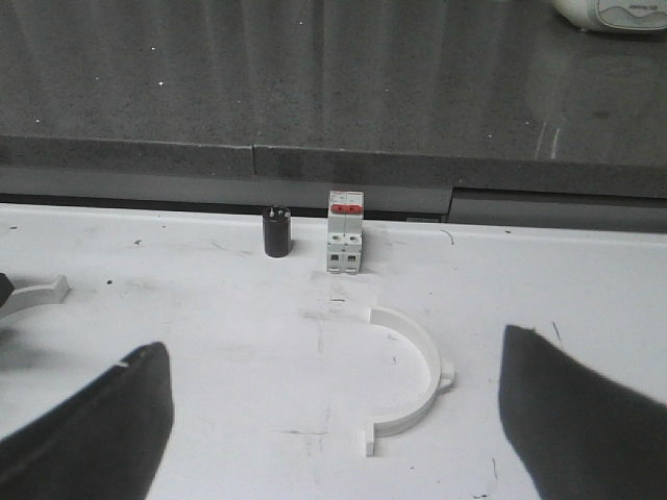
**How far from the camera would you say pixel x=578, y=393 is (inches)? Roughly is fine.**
About 3 in

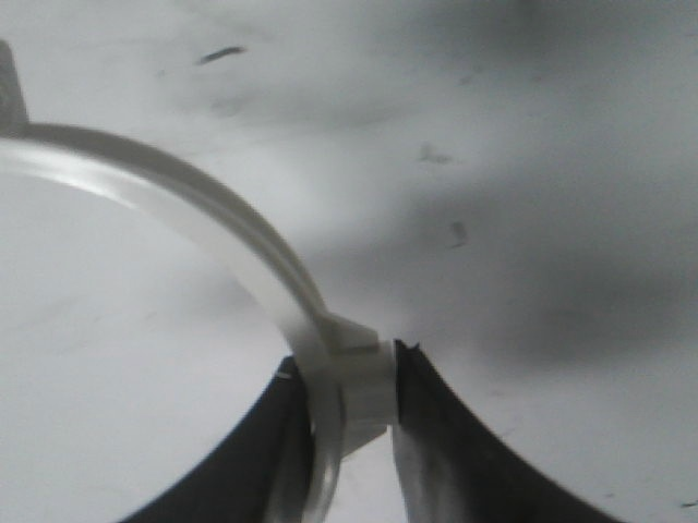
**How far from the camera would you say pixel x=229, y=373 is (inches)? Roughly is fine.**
About 7 in

